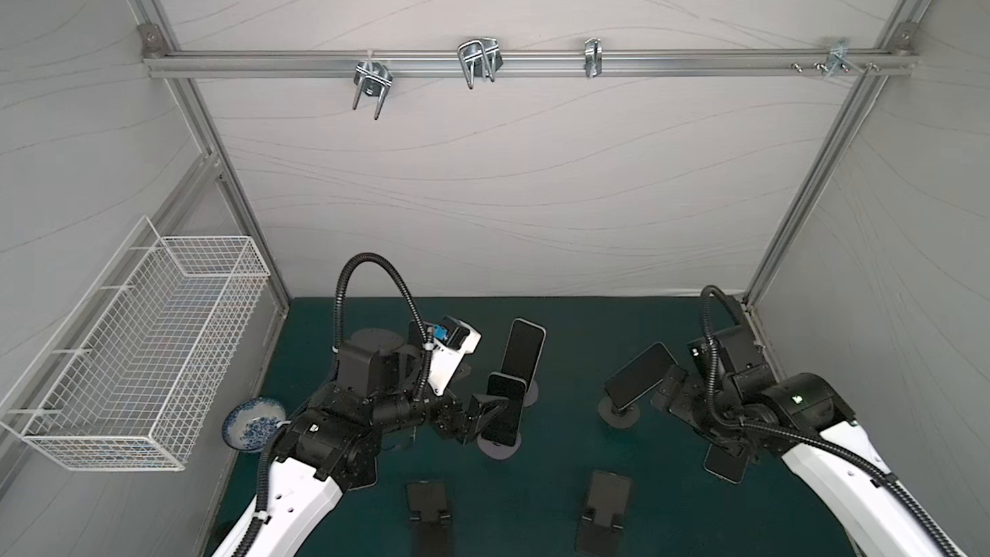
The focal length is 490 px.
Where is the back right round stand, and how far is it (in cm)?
(624, 417), 103.1 cm
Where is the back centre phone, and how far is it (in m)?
(526, 341), 0.972 m
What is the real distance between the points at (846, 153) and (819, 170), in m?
0.050
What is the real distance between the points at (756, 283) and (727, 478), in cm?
54.0
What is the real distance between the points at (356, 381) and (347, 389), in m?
0.015
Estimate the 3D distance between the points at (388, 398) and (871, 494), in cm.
48.7
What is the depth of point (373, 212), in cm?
106.1
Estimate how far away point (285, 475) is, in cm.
47.2
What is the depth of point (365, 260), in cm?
52.8
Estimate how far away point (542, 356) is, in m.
0.971
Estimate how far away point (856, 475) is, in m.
0.447
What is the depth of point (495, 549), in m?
0.856
